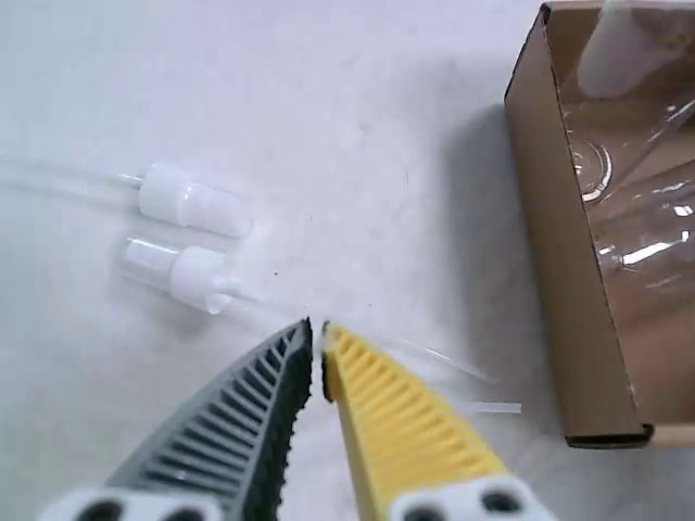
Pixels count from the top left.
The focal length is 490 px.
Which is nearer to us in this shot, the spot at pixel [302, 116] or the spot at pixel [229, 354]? spot at pixel [229, 354]
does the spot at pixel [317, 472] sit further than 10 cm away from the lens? Yes.
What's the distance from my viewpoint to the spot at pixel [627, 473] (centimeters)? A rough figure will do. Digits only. 18
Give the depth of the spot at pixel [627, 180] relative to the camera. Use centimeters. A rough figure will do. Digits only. 22
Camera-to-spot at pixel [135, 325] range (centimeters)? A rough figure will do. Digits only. 20
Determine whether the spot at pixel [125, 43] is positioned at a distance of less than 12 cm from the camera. No.
